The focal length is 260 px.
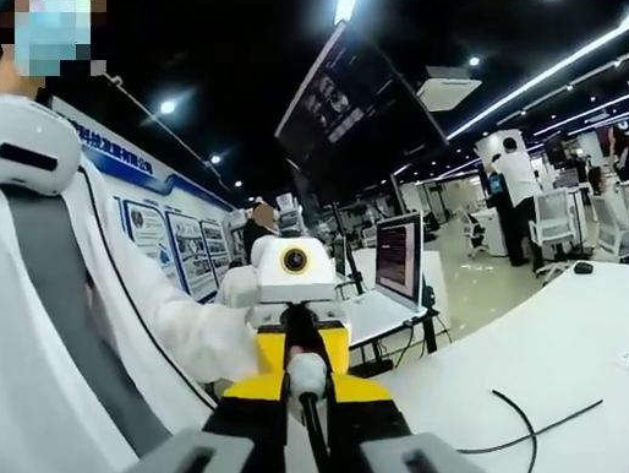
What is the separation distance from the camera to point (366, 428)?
0.207 feet

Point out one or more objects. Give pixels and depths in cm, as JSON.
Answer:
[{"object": "gland", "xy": [308, 375], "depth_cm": 11.0}]

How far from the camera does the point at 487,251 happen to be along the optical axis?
3.772 m

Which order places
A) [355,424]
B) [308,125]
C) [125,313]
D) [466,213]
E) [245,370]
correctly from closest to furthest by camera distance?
[355,424], [125,313], [245,370], [308,125], [466,213]

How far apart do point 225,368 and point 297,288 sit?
0.552 ft

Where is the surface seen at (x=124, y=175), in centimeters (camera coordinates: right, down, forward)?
(-160.0, -55.6, 170.8)

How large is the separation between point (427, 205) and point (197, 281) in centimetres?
471.8

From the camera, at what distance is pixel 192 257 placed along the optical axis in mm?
2629

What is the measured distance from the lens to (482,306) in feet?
7.168

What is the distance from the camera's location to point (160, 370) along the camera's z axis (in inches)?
9.16

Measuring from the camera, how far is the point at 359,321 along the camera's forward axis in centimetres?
66.6

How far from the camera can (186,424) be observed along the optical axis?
0.693 feet

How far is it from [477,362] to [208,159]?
3858 millimetres

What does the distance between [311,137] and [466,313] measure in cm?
237.8

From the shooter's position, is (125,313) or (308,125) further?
(308,125)

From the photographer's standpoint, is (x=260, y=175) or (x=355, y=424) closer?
(x=355, y=424)

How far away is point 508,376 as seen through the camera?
374 millimetres

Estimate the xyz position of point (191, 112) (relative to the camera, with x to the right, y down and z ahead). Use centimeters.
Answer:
(-133.4, -139.8, 237.2)
